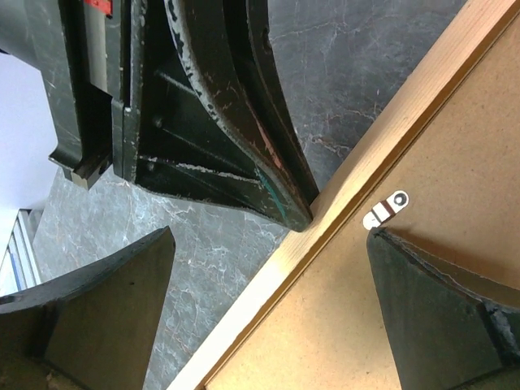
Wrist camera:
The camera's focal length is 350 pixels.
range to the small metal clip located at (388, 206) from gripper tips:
0.05 m
